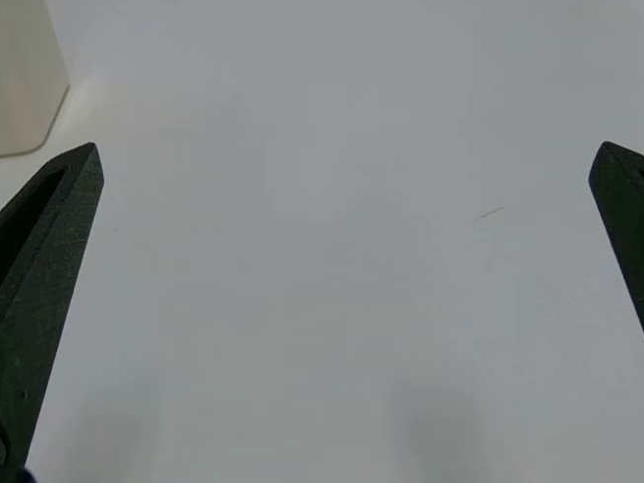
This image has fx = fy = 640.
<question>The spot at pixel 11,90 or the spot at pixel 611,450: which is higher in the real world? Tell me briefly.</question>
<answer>The spot at pixel 11,90 is higher.</answer>
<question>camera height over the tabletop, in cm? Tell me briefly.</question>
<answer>The camera is at 19.8 centimetres.</answer>
